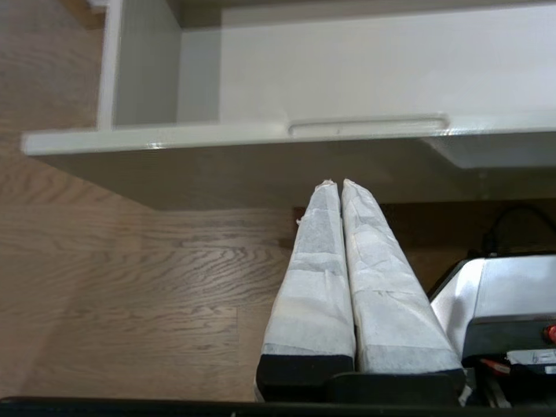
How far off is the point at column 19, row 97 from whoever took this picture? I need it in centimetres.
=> 104.8 cm
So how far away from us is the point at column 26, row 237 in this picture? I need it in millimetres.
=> 957 mm
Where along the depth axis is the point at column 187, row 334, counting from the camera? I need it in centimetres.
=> 85.1 cm
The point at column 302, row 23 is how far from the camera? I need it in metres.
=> 0.545 m
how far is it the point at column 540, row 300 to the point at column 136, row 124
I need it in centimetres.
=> 62.4 cm
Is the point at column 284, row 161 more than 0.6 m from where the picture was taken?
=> nope
